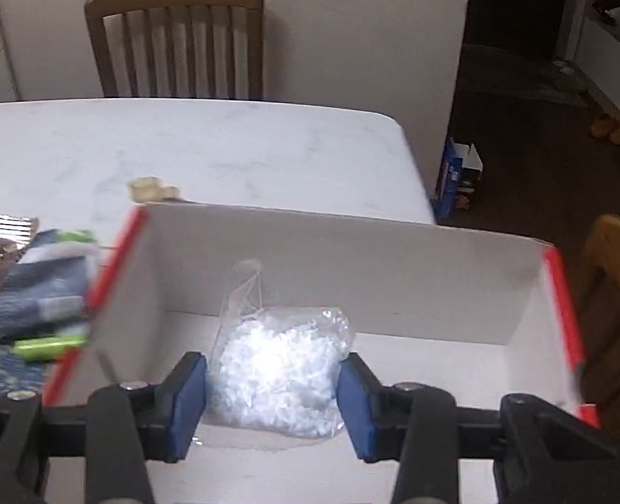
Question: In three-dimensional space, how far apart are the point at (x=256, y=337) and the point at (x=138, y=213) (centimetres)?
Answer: 22.2 centimetres

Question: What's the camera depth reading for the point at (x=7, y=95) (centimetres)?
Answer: 126.2 centimetres

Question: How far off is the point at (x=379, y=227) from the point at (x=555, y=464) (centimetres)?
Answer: 26.4 centimetres

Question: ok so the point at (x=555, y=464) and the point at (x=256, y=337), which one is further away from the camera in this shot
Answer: the point at (x=256, y=337)

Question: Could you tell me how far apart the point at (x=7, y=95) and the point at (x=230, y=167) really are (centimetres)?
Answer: 112.3 centimetres

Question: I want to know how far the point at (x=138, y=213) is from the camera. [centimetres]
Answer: 32.6 centimetres

